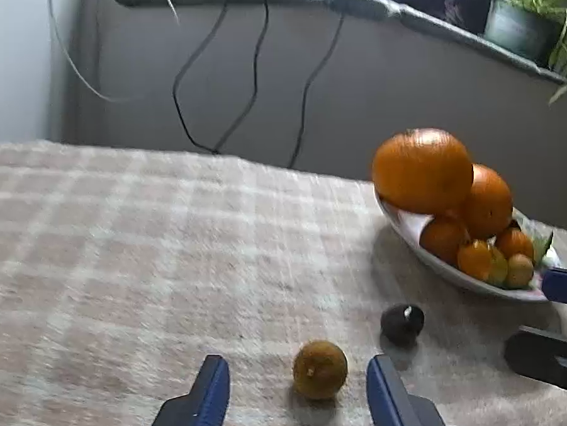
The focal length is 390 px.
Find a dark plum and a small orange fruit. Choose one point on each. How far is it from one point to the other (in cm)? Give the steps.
Dark plum: pixel (403, 322), depth ~ 20.9 cm
Small orange fruit: pixel (319, 377), depth ~ 16.6 cm
Gap in the image plane ~ 5.2 cm
Depth gap = 20.9 - 16.6 = 4.3 cm
Distance = sqrt(gap in the image plane**2 + depth gap**2) = sqrt(5.2**2 + 4.3**2) = 6.7 cm
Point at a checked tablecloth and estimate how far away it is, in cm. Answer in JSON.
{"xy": [67, 287], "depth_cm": 18.7}
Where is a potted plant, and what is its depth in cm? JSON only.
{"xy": [525, 16], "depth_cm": 54.4}
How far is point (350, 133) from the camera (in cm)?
62.9
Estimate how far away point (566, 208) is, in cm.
80.0
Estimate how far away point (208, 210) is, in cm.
27.4
